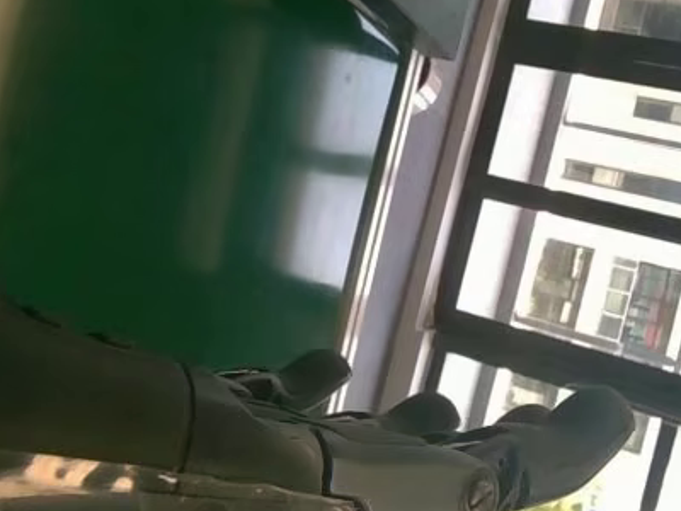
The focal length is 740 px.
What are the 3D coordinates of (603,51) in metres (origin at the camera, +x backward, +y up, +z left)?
(-2.680, 0.781, -1.009)

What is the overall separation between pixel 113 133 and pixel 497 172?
2.486 m

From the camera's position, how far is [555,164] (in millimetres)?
2744

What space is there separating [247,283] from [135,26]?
26.3cm

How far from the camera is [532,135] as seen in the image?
9.178 ft

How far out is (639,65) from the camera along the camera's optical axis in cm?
261.4

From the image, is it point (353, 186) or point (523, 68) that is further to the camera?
point (523, 68)

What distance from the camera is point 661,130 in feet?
8.439

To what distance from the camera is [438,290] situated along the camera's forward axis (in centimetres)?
285.6

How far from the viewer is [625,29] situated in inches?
106.05

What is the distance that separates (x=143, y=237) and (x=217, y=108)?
116 millimetres

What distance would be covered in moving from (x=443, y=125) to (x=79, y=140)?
223.8cm

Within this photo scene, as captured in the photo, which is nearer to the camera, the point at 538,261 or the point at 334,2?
the point at 334,2

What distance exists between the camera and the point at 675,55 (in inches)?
100.32

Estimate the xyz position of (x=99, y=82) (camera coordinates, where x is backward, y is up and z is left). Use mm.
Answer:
(-479, 110, 150)

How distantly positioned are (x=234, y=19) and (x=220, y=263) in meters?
0.201

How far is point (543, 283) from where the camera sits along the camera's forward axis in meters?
2.718

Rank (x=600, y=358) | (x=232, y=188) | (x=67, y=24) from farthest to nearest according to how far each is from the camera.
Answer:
(x=600, y=358), (x=232, y=188), (x=67, y=24)

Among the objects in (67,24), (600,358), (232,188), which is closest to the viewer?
(67,24)

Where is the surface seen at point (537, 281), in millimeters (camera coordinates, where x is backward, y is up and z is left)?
(-2732, -99, -752)

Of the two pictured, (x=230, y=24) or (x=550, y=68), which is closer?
(x=230, y=24)

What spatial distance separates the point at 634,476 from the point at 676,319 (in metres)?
0.570

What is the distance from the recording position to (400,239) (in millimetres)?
2570
